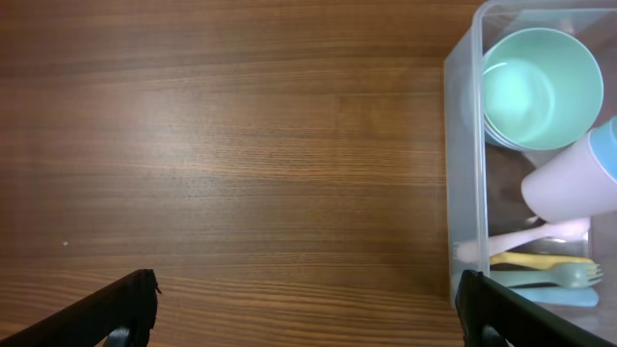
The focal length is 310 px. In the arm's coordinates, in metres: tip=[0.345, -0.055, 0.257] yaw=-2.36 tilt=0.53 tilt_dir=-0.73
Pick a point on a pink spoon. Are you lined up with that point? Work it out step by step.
Pink spoon: pixel (526, 239)
Going straight down, the gripper lands at: (316, 219)
Offset right in the image ≈ 0.234 m
Offset up in the image ≈ -0.020 m
Image right, in the arm's axes = (cos(yaw), sin(yaw)) = (cos(-2.36), sin(-2.36)) = (-0.710, -0.704)
Image up, in the arm's axes = (-sin(yaw), cos(yaw)) = (0.704, -0.710)
Move = offset right × image right + offset up × image up = 0.234 × (-0.710, -0.704) + (-0.020) × (0.704, -0.710) = (-0.180, -0.151) m
Goal = tip + move = (0.345, -0.055) + (-0.180, -0.151) = (0.165, -0.206) m
Length of the move = √((-0.180)² + (-0.151)²) = 0.235 m
Lined up (within 0.02 m)? 0.235 ≥ 0.02, so no
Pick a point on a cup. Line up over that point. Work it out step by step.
Cup: pixel (577, 185)
Going straight down, the gripper lands at: (316, 219)
Offset right in the image ≈ 0.230 m
Offset up in the image ≈ 0.038 m
Image right, in the arm's axes = (cos(yaw), sin(yaw)) = (cos(-2.36), sin(-2.36)) = (-0.710, -0.704)
Image up, in the arm's axes = (-sin(yaw), cos(yaw)) = (0.704, -0.710)
Move = offset right × image right + offset up × image up = 0.230 × (-0.710, -0.704) + 0.038 × (0.704, -0.710) = (-0.137, -0.189) m
Goal = tip + move = (0.345, -0.055) + (-0.137, -0.189) = (0.208, -0.244) m
Length of the move = √((-0.137)² + (-0.189)²) = 0.233 m
Lined up already (within 0.02 m)? 0.233 ≥ 0.02, so no
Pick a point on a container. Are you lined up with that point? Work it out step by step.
Container: pixel (461, 193)
Going straight down, the gripper lands at: (316, 219)
Offset right in the image ≈ 0.146 m
Offset up in the image ≈ 0.030 m
Image right, in the arm's axes = (cos(yaw), sin(yaw)) = (cos(-2.36), sin(-2.36)) = (-0.710, -0.704)
Image up, in the arm's axes = (-sin(yaw), cos(yaw)) = (0.704, -0.710)
Move = offset right × image right + offset up × image up = 0.146 × (-0.710, -0.704) + 0.030 × (0.704, -0.710) = (-0.083, -0.124) m
Goal = tip + move = (0.345, -0.055) + (-0.083, -0.124) = (0.262, -0.179) m
Length of the move = √((-0.083)² + (-0.124)²) = 0.149 m
Lined up (within 0.02 m)? 0.149 ≥ 0.02, so no
